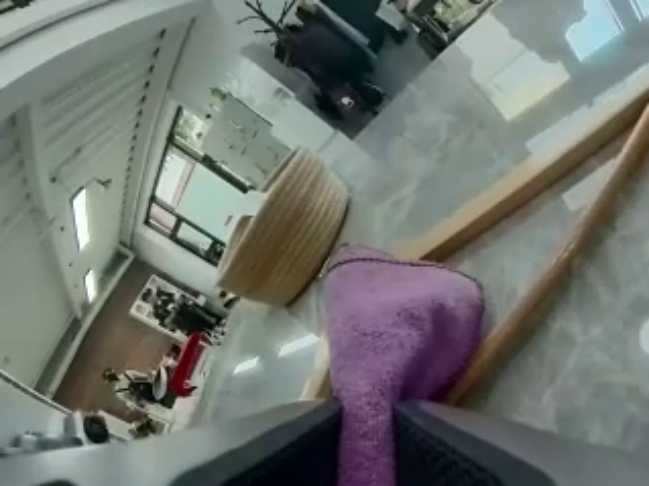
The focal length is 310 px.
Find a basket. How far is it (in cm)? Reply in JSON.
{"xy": [277, 249], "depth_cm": 31.9}
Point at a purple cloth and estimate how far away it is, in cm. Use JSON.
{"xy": [399, 320], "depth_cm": 10.6}
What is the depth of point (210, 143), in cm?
316.4
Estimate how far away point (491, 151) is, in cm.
21.3
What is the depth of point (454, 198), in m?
0.217
